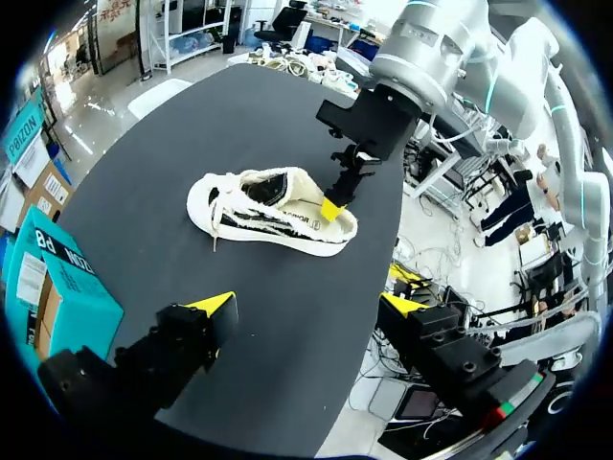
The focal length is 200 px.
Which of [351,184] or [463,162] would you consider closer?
[351,184]

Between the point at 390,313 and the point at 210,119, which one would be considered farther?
the point at 210,119

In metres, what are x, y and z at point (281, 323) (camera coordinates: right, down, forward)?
(-0.038, 0.137, 0.259)

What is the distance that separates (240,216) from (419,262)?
57.36 inches

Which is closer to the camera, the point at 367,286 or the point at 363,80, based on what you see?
the point at 367,286

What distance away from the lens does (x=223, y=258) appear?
0.911ft

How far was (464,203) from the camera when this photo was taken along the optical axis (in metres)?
1.878

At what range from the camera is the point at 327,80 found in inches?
39.64

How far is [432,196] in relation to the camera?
62.35 inches

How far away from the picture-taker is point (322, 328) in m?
0.270

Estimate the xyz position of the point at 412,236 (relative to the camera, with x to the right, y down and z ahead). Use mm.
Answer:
(805, 81, 1427)

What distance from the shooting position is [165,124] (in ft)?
1.178

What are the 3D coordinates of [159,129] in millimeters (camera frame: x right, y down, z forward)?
(-358, -230, 348)

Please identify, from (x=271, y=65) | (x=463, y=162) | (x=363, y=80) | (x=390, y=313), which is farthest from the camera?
(x=463, y=162)

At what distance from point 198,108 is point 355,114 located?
43.7 centimetres

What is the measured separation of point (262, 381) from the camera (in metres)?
0.214

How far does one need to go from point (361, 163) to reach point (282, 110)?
37.6 centimetres

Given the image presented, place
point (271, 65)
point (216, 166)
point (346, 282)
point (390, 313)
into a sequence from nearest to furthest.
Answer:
point (390, 313), point (346, 282), point (216, 166), point (271, 65)

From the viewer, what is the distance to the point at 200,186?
256mm

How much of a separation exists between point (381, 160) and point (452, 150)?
2.139 metres

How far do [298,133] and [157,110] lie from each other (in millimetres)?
412

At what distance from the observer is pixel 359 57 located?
1.174 m

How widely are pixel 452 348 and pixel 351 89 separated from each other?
1.306 m
